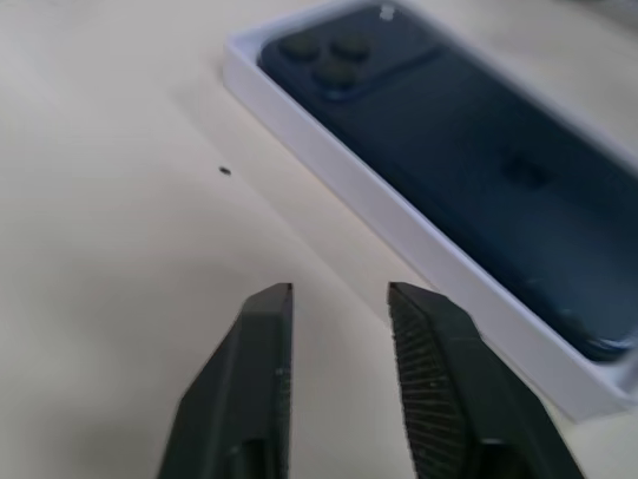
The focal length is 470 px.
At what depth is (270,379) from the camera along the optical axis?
6.4 cm

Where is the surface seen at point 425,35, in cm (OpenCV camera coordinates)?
(4.5, -8.7, 20.4)

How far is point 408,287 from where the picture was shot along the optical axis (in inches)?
3.62

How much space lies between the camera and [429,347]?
73 millimetres

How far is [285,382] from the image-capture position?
70 mm

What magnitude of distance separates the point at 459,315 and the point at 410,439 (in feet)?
0.08

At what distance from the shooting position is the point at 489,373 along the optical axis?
0.216 ft

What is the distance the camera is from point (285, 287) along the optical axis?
8.8 cm

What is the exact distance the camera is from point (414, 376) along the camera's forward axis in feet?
0.26

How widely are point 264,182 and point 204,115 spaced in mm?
40

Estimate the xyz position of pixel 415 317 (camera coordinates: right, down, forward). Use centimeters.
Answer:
(1.7, 1.4, 8.1)

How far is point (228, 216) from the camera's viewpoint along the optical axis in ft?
0.51

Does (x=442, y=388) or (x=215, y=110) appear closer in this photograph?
(x=442, y=388)

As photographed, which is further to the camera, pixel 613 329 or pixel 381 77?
pixel 381 77

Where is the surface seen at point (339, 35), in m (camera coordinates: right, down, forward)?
(0.008, -0.081, 0.188)

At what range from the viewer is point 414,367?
0.08 metres

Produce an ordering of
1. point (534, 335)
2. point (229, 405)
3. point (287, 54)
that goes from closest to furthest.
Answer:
point (229, 405)
point (534, 335)
point (287, 54)

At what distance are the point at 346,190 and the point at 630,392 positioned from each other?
101 mm

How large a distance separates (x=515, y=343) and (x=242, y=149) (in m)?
0.11

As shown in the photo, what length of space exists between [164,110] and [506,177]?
127 millimetres

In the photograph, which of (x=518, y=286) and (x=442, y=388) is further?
(x=518, y=286)

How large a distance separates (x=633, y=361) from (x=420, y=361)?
0.09 metres

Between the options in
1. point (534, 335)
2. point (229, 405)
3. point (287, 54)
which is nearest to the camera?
point (229, 405)
